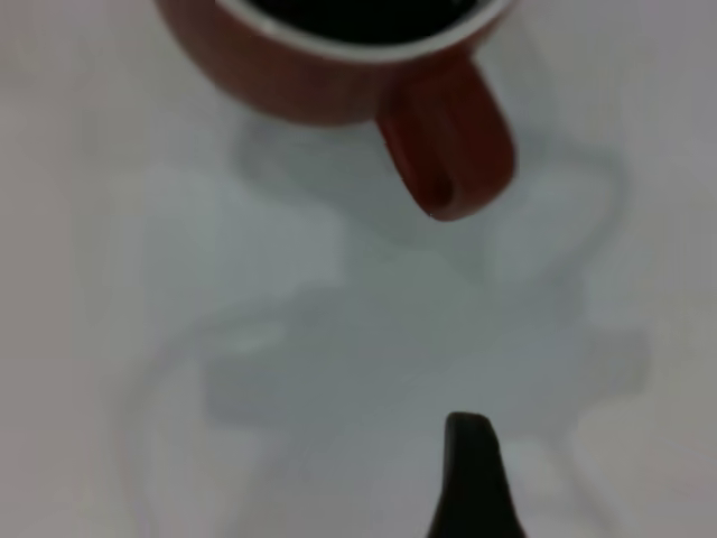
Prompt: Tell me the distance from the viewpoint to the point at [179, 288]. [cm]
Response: 18.4

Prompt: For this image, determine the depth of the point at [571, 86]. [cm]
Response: 20.1

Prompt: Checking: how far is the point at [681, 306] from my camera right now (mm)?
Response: 217

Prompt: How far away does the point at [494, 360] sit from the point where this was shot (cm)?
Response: 20.6

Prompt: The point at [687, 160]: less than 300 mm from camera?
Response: Yes

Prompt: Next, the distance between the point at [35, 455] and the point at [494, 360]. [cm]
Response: 13.1

